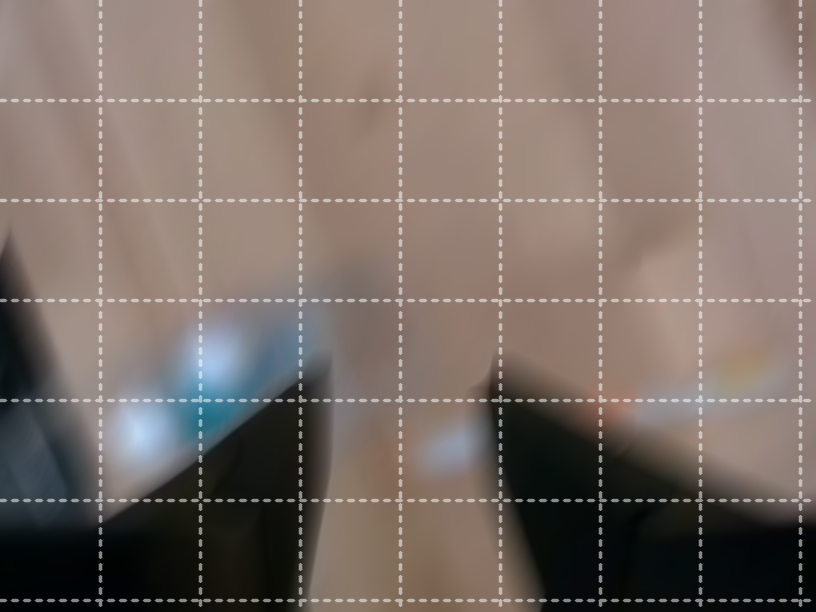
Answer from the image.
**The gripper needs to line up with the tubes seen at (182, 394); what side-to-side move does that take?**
Left by 112 millimetres.

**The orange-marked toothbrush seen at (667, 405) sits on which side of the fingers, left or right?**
Right.

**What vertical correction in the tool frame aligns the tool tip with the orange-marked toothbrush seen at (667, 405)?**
Down by 85 millimetres.

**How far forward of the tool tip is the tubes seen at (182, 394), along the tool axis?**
Approximately 184 millimetres.

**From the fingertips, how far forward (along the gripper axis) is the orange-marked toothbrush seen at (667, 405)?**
Approximately 137 millimetres.

